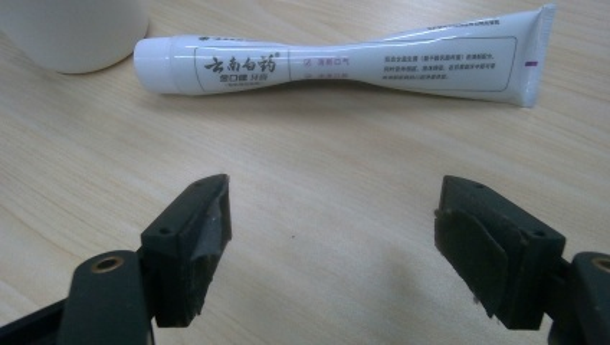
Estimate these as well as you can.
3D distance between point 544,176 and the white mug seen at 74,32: 23.7 cm.
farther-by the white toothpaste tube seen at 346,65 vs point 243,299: 2.3 cm.
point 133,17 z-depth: 17.7 cm.
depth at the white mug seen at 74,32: 15.5 cm.
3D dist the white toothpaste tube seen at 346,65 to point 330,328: 11.0 cm.
